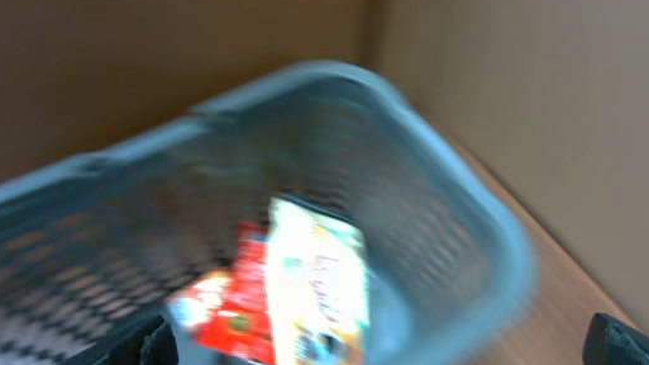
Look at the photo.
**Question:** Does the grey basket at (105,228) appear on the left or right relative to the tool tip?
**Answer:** Left.

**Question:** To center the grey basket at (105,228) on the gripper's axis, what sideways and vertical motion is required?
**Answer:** Left: 255 millimeters; down: 124 millimeters.

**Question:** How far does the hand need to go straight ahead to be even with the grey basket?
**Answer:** 253 millimeters.

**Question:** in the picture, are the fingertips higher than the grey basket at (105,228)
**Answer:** No.

